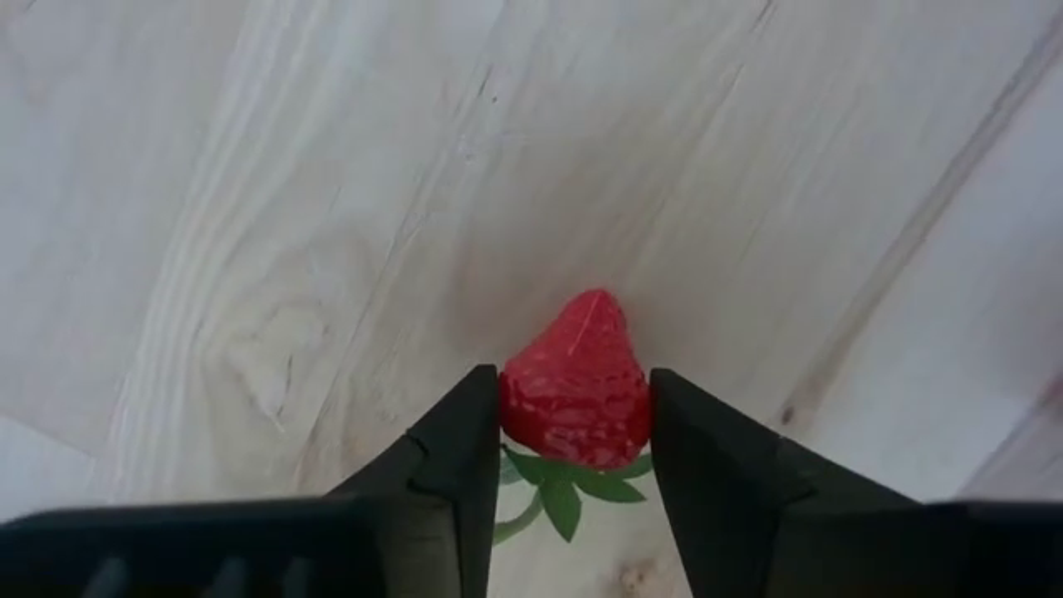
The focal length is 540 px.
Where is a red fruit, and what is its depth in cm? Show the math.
Pixel: (573, 409)
Endpoints: (548, 327), (596, 469)
Size in the image = sqrt((596 - 548)^2 + (469 - 327)^2) = 150 px
True size: about 2.8 cm
Distance from the camera = focal length * true size / size in the image = 540 * 2.8 / 150 = 10.1 cm
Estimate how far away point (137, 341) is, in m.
0.125
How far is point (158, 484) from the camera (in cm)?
13.5
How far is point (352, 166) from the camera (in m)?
0.113
